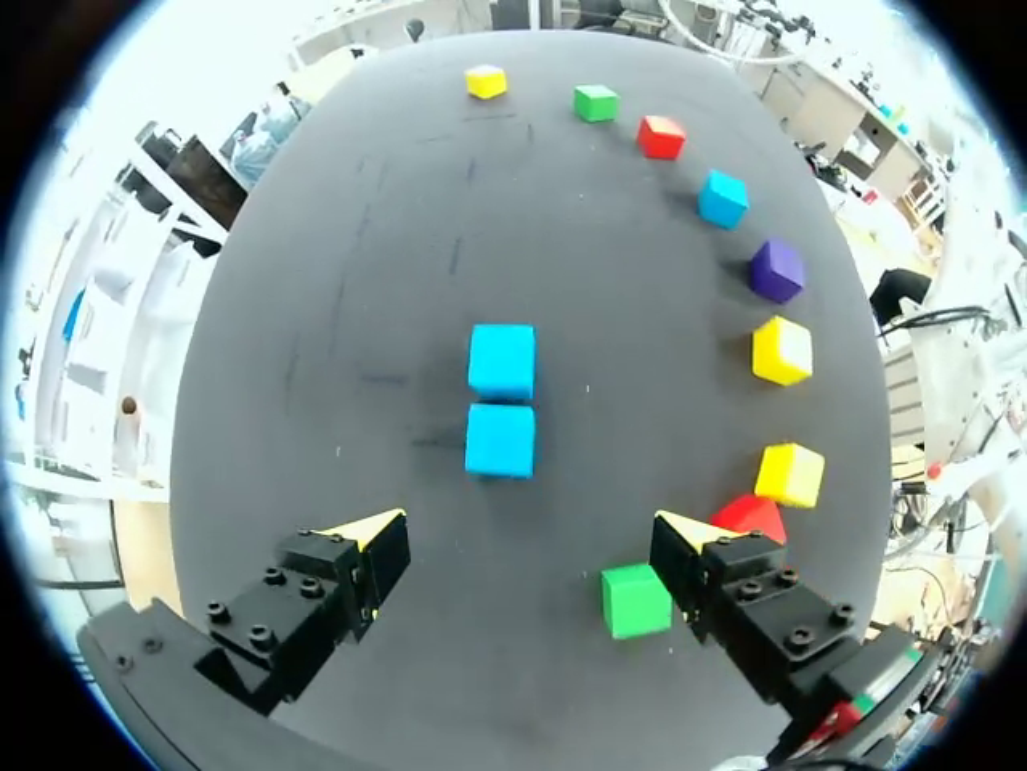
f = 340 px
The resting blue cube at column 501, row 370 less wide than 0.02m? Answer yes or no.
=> No
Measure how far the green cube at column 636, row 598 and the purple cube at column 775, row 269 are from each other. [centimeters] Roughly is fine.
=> Straight line: 21cm.
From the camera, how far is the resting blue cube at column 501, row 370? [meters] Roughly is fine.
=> Roughly 0.16m from the viewpoint.
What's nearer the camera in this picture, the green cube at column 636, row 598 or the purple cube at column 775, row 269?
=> The green cube is in front.
